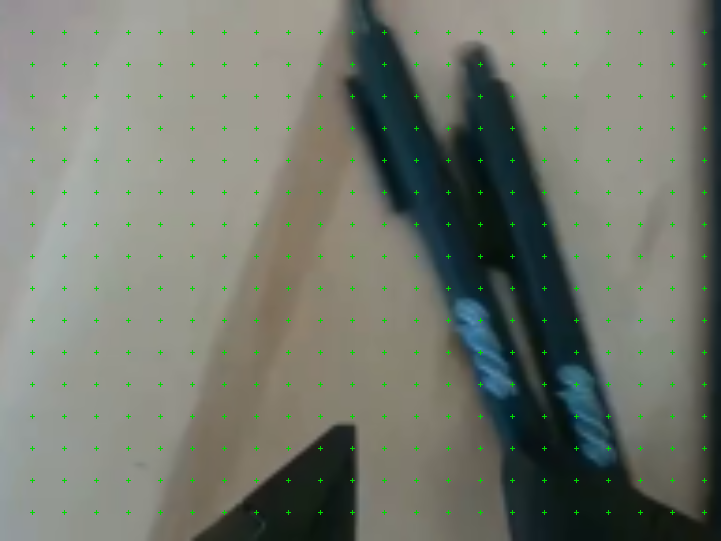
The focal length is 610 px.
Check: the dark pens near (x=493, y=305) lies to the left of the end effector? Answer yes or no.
no
